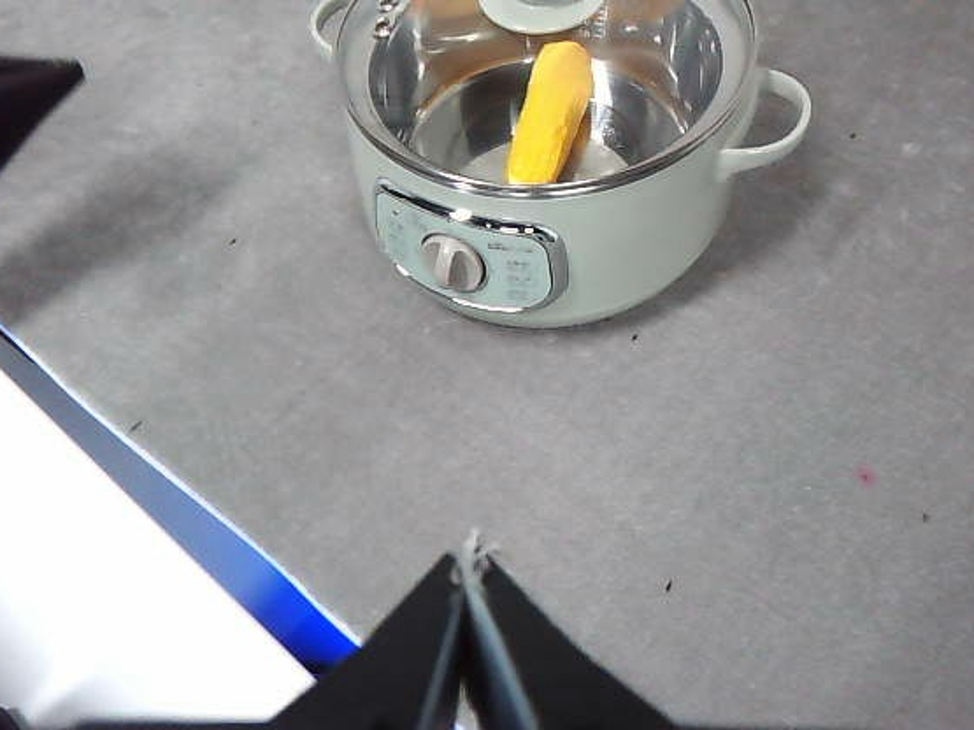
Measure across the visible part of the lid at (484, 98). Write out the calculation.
Actual size ≈ 20.8 cm
Edges: (348, 98), (737, 98)
Apparent size = 737 - 348 = 389 px
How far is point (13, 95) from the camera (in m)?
0.488
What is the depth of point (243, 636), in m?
0.438
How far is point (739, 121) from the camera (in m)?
0.418
